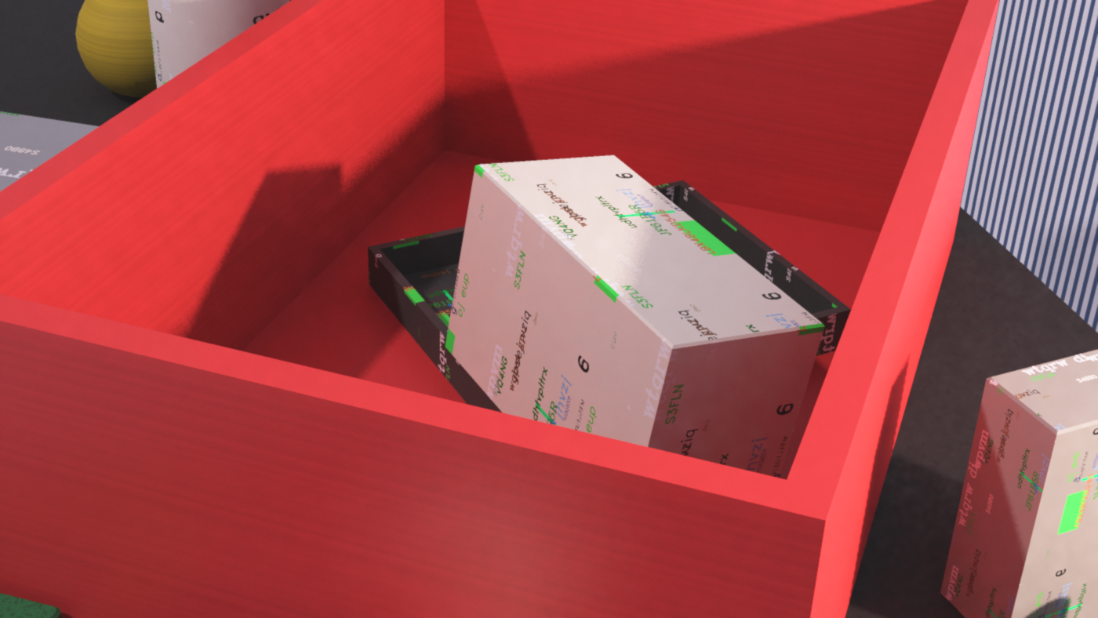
Q: What depth would a depth sensor at the camera report for the box seen at (624, 316) (centimeters)? Reply in plain English.
A: The depth of the box seen at (624, 316) is 46.5 cm.
Q: how about the surface at (896, 532), is it farther than 100 cm from the camera
Yes or no?
A: no
Q: Is the surface at (334, 320) located more distant from the camera compared to the surface at (96, 434)? Yes or no?
A: yes
